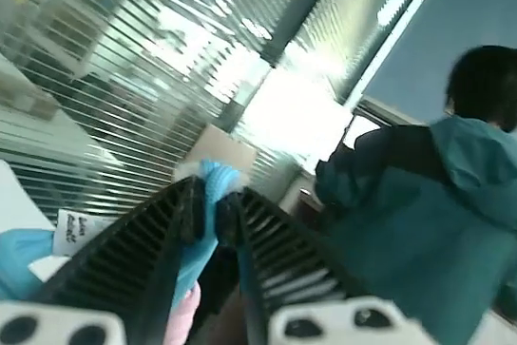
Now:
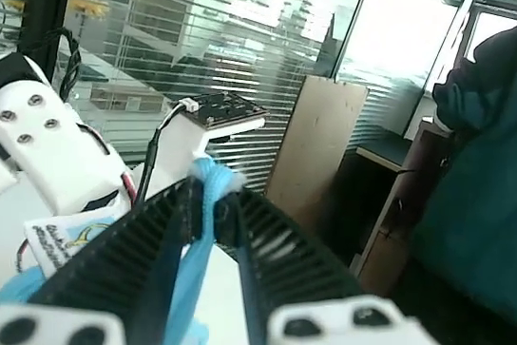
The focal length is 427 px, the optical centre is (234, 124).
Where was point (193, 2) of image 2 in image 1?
[110, 24]
